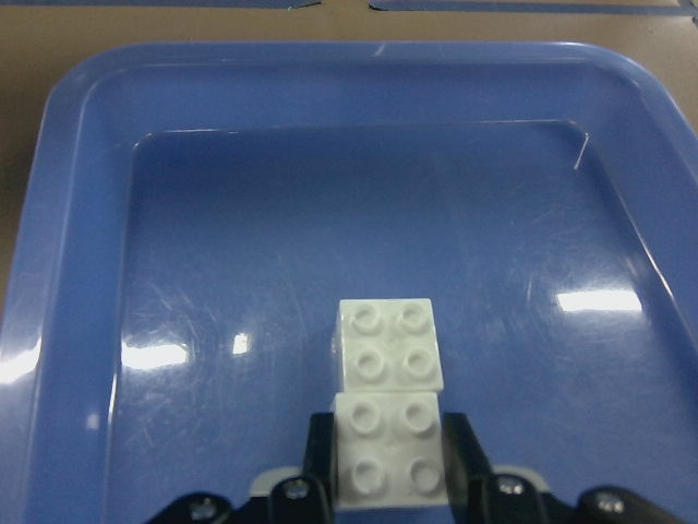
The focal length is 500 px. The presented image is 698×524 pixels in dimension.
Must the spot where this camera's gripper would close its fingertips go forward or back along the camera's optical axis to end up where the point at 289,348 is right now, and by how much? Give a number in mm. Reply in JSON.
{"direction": "forward", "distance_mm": 22}

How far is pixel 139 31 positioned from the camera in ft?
0.862

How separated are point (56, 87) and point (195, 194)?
0.065m

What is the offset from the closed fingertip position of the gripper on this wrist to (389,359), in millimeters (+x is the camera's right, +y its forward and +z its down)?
(0, 2, -28)

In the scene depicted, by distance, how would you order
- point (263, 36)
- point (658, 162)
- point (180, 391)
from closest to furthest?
point (180, 391) < point (658, 162) < point (263, 36)

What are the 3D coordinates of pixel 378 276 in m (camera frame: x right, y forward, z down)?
(0.009, 0.200, 0.007)

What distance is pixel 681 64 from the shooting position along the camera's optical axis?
29.9 centimetres

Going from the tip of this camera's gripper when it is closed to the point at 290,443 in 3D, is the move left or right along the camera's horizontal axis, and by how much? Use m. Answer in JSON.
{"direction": "left", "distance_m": 0.032}

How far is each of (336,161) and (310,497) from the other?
0.506 ft

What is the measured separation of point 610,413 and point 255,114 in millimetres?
188

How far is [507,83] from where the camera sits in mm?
239

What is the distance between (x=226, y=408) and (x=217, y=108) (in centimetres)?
13.0

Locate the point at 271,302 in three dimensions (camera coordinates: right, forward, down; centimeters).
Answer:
(-3.2, 19.0, 1.7)

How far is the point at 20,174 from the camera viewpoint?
20.9cm

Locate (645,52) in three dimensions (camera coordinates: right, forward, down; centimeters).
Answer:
(17.4, 30.1, -12.3)

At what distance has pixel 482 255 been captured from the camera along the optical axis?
211 millimetres

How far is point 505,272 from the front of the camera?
20.8 centimetres

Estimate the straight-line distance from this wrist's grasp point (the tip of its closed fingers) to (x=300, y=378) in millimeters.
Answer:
39

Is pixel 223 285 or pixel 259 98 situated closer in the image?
pixel 223 285

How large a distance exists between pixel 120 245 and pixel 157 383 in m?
0.058

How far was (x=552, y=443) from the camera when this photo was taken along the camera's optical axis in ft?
0.570

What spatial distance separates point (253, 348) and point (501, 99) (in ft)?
0.544

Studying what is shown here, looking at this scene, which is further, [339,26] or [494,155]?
[339,26]

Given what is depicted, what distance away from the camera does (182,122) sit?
22.4cm

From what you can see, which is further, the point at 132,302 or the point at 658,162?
the point at 658,162

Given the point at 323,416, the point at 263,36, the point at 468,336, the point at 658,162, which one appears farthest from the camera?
the point at 263,36

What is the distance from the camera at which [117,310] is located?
7.14 inches
